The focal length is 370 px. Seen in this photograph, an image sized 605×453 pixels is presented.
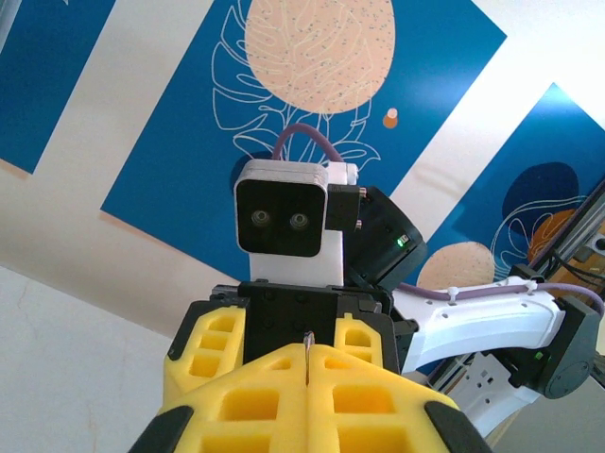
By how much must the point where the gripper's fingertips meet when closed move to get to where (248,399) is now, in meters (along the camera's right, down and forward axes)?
(-0.012, -0.001, -0.020)

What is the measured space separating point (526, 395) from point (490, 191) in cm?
41.4

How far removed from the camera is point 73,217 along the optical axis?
622 mm

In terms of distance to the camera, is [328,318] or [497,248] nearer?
[328,318]

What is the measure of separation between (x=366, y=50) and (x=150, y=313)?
60.6 centimetres

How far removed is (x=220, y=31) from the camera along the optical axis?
557 mm

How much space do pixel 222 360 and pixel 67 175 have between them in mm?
591

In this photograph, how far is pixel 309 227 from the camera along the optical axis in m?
0.176

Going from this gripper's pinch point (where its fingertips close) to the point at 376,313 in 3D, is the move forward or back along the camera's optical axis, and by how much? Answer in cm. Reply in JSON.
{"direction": "forward", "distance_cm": 7.8}

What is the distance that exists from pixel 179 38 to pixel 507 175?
0.625m

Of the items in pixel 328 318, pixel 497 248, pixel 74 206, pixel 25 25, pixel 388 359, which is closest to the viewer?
pixel 388 359

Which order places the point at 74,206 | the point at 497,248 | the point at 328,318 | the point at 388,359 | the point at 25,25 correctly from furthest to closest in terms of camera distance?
the point at 497,248 → the point at 74,206 → the point at 25,25 → the point at 328,318 → the point at 388,359

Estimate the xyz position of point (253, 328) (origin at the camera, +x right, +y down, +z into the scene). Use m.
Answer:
(-0.025, 0.053, 0.190)

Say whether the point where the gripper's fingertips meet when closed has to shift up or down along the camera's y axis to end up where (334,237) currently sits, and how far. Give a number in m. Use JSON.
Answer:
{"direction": "up", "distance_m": 0.029}

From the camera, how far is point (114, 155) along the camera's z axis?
1.960ft

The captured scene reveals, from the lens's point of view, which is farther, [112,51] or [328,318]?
[112,51]

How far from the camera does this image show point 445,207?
713 millimetres

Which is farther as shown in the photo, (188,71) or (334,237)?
(188,71)

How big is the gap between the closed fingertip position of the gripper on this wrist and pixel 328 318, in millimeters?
95

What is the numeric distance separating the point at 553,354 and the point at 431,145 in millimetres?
400

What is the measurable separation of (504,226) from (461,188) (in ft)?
0.440

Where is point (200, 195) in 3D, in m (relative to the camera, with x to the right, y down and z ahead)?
(-0.176, -0.052, 0.640)

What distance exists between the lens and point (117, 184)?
0.614 meters

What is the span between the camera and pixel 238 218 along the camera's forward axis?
0.574 ft

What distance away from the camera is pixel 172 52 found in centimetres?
55.8

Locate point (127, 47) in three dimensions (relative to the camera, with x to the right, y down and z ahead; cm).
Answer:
(-26.1, -26.5, 54.7)

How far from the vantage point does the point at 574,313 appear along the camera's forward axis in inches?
14.28
